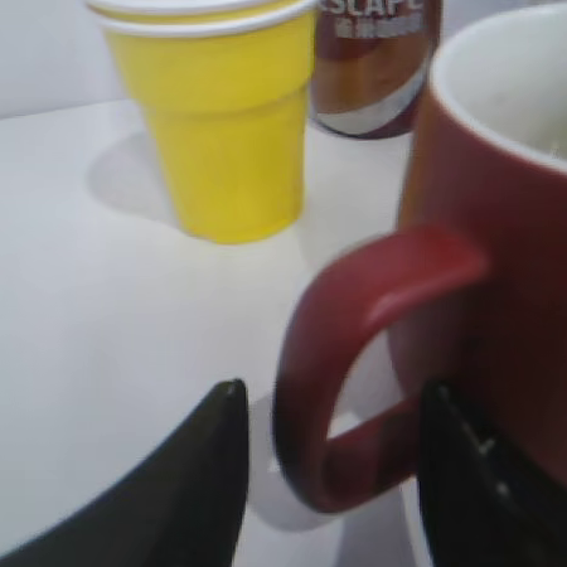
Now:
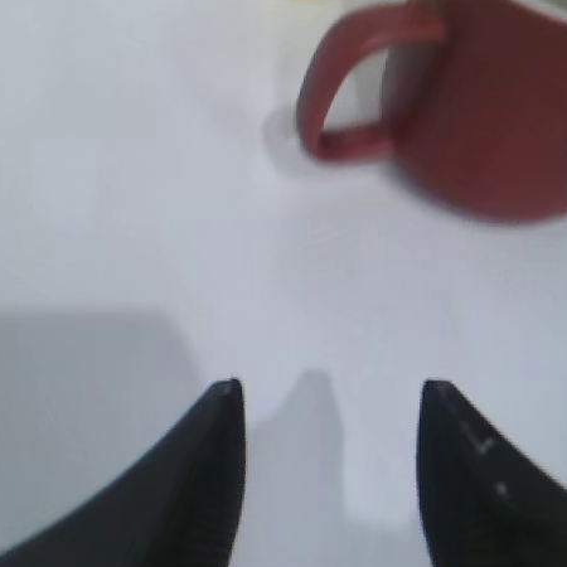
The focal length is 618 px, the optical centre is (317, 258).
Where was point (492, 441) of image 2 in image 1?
on the gripper
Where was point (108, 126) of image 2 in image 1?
[1, 515]
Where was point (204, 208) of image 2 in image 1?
out of view
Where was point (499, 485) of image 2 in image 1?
on the gripper
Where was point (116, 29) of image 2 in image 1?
[14, 353]
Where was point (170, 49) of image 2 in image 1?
[90, 360]
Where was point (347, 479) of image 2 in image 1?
out of view
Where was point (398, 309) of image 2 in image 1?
out of view
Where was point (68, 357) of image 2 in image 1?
out of view
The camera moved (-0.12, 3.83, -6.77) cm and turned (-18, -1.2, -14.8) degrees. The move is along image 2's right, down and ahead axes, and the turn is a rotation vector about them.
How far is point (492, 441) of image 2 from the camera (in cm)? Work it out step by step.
Match in image 1: it moves with the camera, so can't triangulate
Depth by eye ≈ 9.2 cm
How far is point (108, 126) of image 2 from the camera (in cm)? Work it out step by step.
Match in image 1: (1, 515)
Lens distortion: small
With the camera's turn undone = (1, 515) rotated by (18, 1.2, 14.8) degrees = (7, 228)
Disparity in y = 228 - 126 = 102 px
Pixels from centre = 228 - 258 = -30 px
Depth = (focal length × move down - pixels from centre × move ahead) / disparity = (618 × 3.83 - (-30) × (-6.77)) / 102 = (2366.94 - 203.1) / 102 = 2163.84 / 102 = 21.2 cm
